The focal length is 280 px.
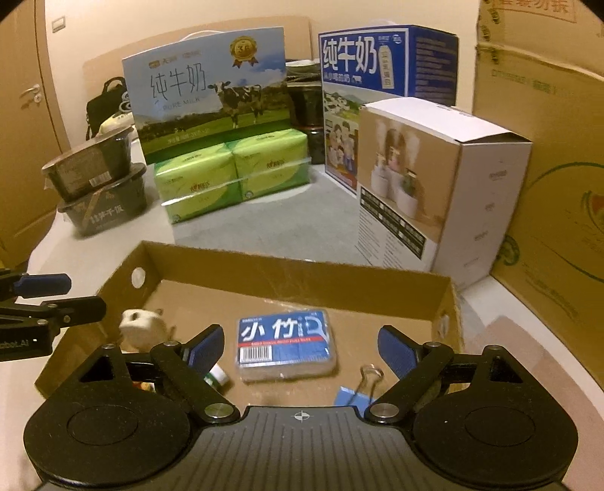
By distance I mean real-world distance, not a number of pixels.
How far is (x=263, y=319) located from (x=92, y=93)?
155.5cm

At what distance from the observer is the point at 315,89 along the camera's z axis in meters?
0.448

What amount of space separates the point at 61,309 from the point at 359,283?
0.235 metres

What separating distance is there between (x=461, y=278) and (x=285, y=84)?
1.338 ft

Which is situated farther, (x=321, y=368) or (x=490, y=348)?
(x=321, y=368)

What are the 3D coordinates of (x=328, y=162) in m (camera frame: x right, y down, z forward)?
(0.051, -0.184, 0.502)

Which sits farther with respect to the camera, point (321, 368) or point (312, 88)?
point (312, 88)

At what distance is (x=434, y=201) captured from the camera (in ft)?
0.650

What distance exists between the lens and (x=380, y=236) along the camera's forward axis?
290 millimetres

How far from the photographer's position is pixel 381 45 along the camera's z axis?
0.842 ft

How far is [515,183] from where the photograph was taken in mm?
209

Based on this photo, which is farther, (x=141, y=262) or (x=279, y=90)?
(x=279, y=90)

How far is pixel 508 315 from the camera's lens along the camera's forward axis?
0.821 feet

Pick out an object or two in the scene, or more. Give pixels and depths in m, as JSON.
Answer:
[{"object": "shallow cardboard tray", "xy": [287, 272], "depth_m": 0.262}, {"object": "white plug adapter", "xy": [142, 325], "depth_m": 0.218}, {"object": "white humidifier box", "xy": [434, 181], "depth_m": 0.191}, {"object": "blue floss-pick box", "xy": [285, 346], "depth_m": 0.219}, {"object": "blue binder clip", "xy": [355, 397], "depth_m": 0.193}]

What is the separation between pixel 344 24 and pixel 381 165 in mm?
1388

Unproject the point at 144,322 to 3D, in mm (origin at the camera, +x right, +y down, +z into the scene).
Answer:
(-141, 54, 221)

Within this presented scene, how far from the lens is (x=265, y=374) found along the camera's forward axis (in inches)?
8.56

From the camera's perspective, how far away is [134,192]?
17.63 inches
